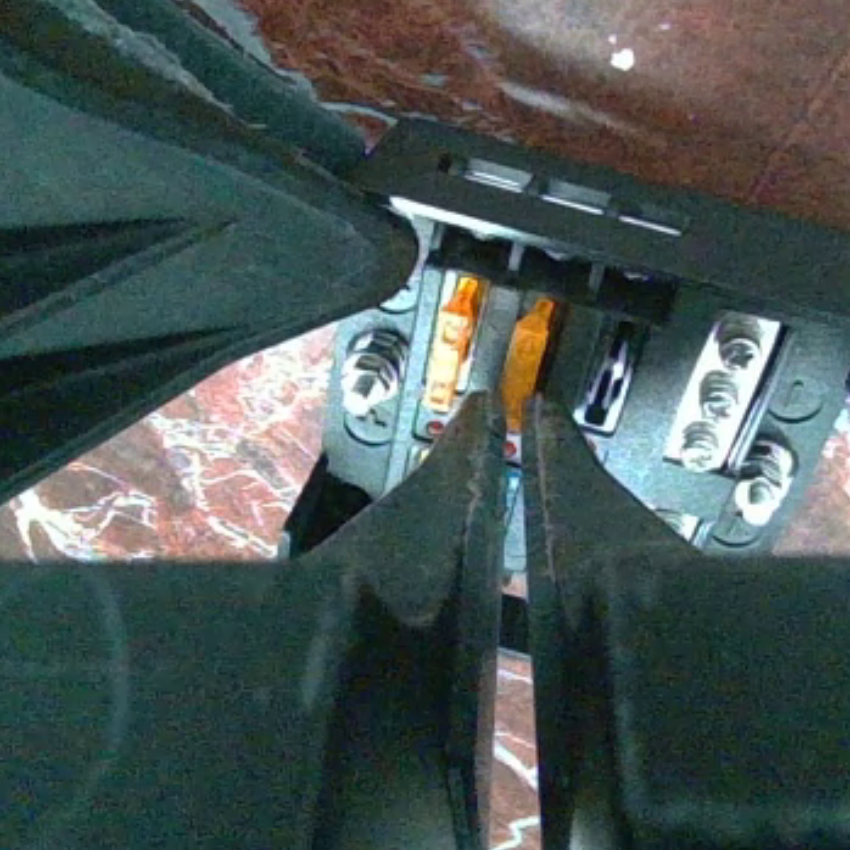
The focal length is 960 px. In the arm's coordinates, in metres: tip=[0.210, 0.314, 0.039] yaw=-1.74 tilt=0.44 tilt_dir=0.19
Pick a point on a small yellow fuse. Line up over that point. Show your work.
Small yellow fuse: at (529, 337)
Where the gripper would land: (495, 381)
Offset right in the picture ≈ 0.006 m
Offset up in the picture ≈ 0.010 m
Picture right, in the arm's axes = (cos(yaw), sin(yaw)) = (cos(-1.74), sin(-1.74)) = (-0.168, -0.986)
Picture up, in the arm's axes = (-sin(yaw), cos(yaw)) = (0.986, -0.168)
Move = offset right × picture right + offset up × picture up = 0.006 × (-0.168, -0.986) + 0.010 × (0.986, -0.168) = (0.009, -0.008) m
Target = tip + move = (0.210, 0.314) + (0.009, -0.008) = (0.219, 0.306) m
Length of the move = √(0.009² + (-0.008)²) = 0.012 m
Already lined up (within 0.02 m)? 0.012 < 0.02, so yes
